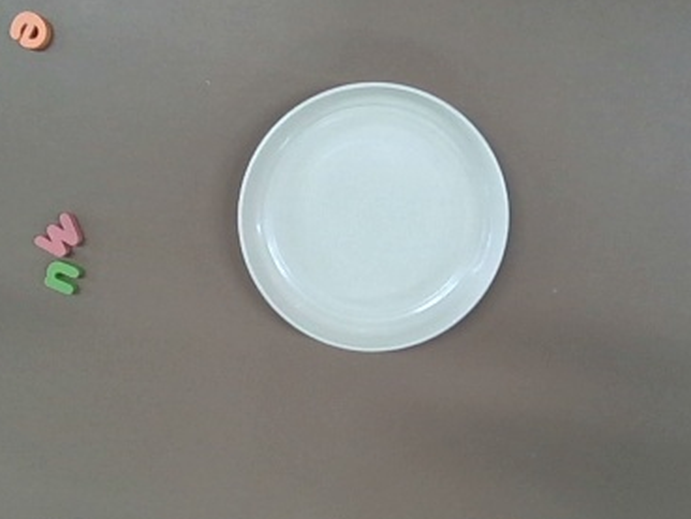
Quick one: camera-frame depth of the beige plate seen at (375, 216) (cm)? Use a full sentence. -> The beige plate seen at (375, 216) is at a depth of 55.2 centimeters.
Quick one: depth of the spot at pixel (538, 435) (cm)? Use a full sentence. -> The spot at pixel (538, 435) is at a depth of 58.5 centimeters.
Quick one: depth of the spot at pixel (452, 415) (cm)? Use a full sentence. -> The spot at pixel (452, 415) is at a depth of 58.4 centimeters.
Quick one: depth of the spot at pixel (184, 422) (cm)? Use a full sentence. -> The spot at pixel (184, 422) is at a depth of 59.3 centimeters.
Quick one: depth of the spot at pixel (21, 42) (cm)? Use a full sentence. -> The spot at pixel (21, 42) is at a depth of 53.4 centimeters.
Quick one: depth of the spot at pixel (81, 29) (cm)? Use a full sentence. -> The spot at pixel (81, 29) is at a depth of 53.7 centimeters.
